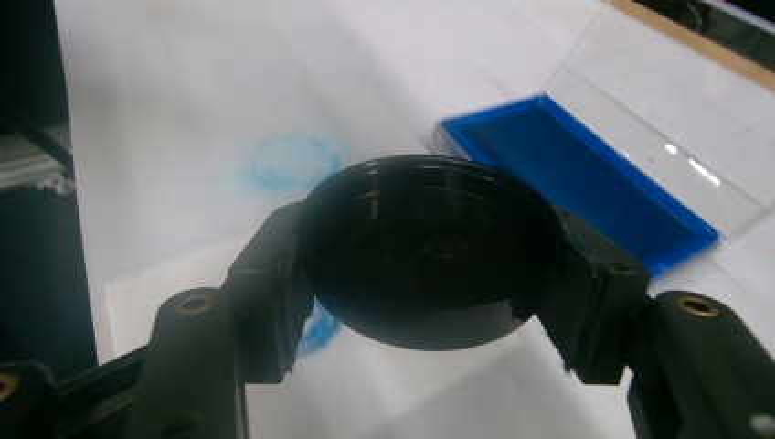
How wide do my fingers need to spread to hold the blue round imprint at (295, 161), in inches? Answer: 1.9
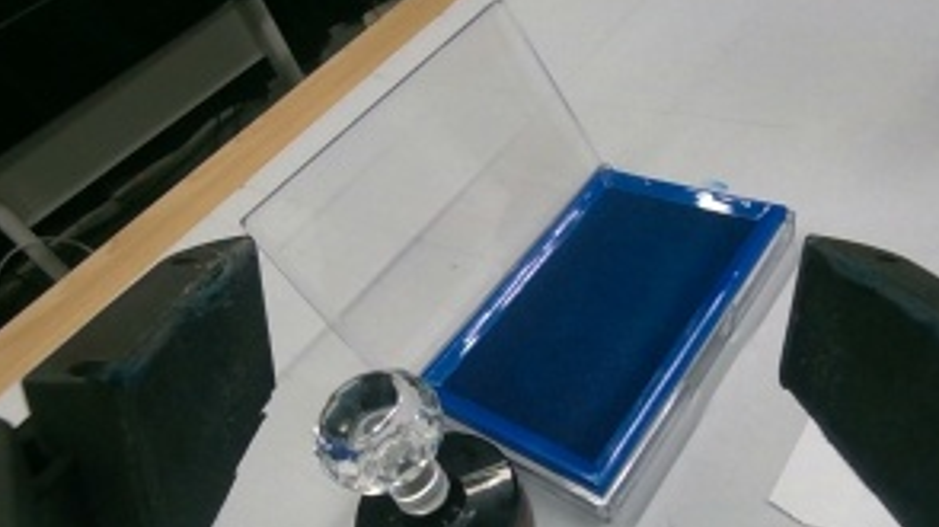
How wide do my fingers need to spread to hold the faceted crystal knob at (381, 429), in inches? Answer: 1.2
